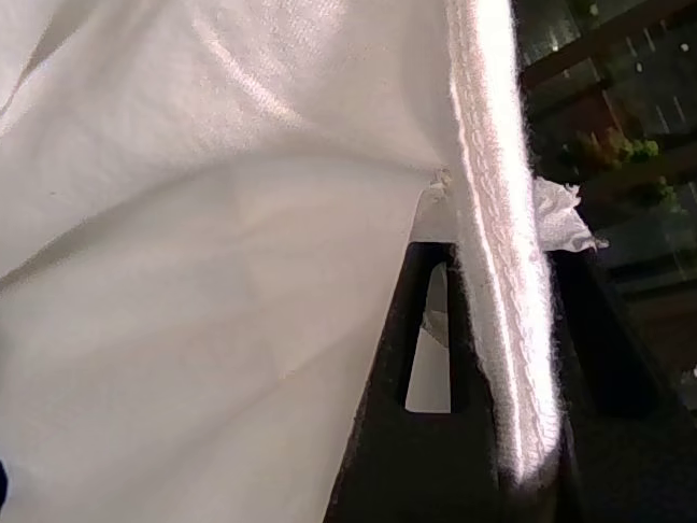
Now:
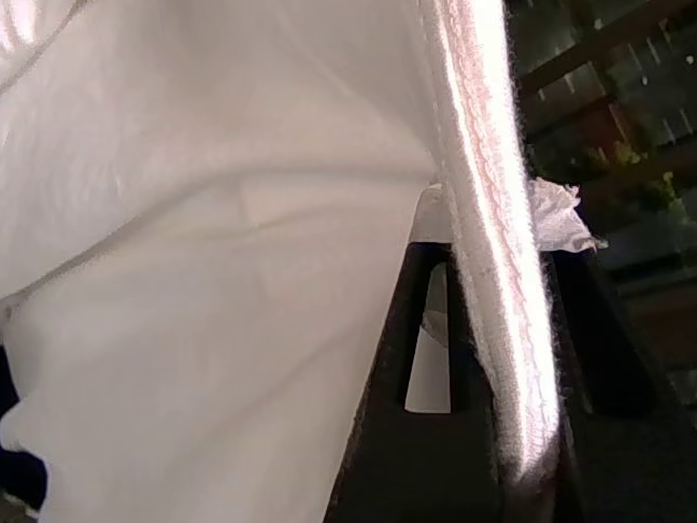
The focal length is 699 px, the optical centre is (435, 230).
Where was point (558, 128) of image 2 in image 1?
[551, 115]
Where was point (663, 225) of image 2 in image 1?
[655, 221]
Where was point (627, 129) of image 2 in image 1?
[622, 119]
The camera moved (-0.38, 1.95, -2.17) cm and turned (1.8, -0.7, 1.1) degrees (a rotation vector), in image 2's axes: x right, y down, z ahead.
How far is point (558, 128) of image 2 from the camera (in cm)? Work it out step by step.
Same point in image 1: (551, 115)
Lens distortion: small
Corrected for the turn = (551, 115) rotated by (-1.8, 0.7, -1.1) degrees = (557, 135)
Shift in y = 135 − 128 = 7 px, too small to triangulate
Depth by eye ≈ 76.7 cm
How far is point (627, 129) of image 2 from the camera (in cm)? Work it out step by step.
Same point in image 1: (622, 119)
Lens distortion: small
Corrected for the turn = (622, 119) rotated by (-1.8, 0.7, -1.1) degrees = (628, 137)
Shift in y = 137 − 129 = 8 px, too small to triangulate
Depth by eye ≈ 70.6 cm
